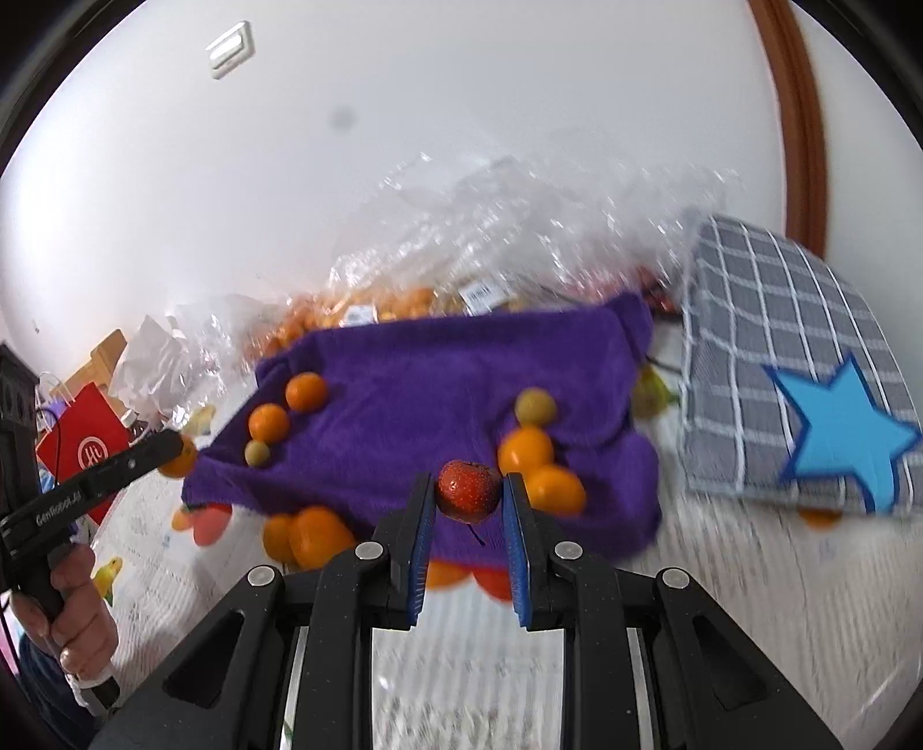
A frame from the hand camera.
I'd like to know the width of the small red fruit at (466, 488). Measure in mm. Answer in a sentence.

Side to side, the width of the small red fruit at (466, 488) is about 21 mm.

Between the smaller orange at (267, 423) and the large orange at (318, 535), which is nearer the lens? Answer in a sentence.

From the camera's viewpoint, the closer of the large orange at (318, 535) and the smaller orange at (267, 423) is the large orange.

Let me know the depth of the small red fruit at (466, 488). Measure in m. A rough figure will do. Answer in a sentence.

The depth of the small red fruit at (466, 488) is 0.11 m.

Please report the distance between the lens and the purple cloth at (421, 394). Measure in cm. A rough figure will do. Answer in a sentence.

Looking through the camera, the purple cloth at (421, 394) is about 30 cm away.

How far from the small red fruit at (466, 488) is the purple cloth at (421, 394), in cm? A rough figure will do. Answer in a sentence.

The actual distance between the purple cloth at (421, 394) and the small red fruit at (466, 488) is close to 20 cm.

